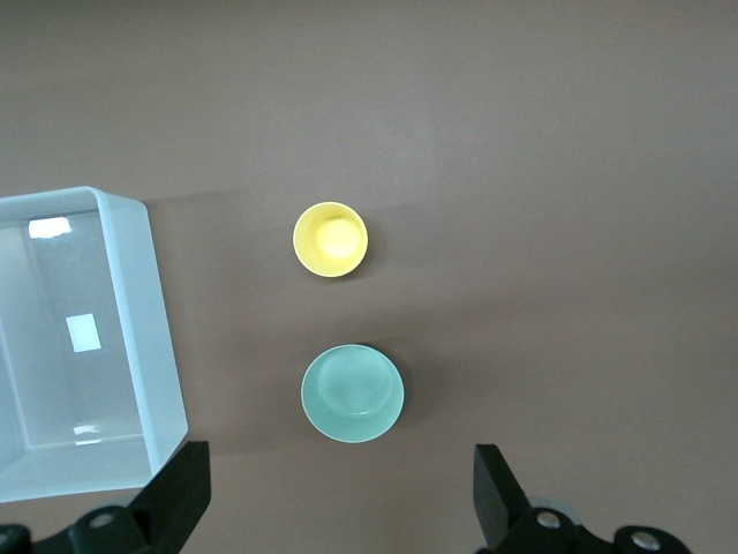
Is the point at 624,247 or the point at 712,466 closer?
the point at 624,247

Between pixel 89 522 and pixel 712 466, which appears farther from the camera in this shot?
pixel 712 466

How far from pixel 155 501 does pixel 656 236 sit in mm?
583

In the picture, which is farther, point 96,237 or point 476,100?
point 96,237

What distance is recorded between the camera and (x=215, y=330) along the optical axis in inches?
22.13

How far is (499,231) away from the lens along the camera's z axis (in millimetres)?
534

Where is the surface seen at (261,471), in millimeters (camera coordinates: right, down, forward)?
(-147, 250, 588)

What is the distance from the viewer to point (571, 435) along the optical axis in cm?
56.7

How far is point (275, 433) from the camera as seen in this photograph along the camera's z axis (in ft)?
1.903

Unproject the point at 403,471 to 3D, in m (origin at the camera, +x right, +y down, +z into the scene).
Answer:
(0.040, 0.247, 0.582)

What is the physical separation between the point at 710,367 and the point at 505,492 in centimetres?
58.1

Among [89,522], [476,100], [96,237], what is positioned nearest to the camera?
[89,522]

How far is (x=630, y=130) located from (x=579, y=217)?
11.2 cm

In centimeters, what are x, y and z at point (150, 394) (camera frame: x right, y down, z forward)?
(-24.7, 12.4, 49.3)

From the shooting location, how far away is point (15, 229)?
1.803 feet

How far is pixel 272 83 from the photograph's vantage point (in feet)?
1.699

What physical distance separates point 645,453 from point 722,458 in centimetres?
9.7

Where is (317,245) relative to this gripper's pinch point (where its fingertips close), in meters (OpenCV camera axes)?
(-0.055, -0.106, 0.370)

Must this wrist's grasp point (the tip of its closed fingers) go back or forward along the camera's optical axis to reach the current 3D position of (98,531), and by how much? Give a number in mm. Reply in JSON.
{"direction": "back", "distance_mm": 66}

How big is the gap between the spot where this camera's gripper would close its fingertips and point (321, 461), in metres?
0.457

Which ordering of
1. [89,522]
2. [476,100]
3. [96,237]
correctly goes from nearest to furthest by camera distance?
1. [89,522]
2. [476,100]
3. [96,237]

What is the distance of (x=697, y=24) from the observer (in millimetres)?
494

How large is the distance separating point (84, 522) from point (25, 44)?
2.073 ft

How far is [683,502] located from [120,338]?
0.755 m

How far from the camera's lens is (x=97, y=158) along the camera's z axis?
53.5cm

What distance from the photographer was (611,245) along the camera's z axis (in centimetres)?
53.2

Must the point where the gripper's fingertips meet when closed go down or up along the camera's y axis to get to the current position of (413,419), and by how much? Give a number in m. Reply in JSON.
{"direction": "down", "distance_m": 0.114}
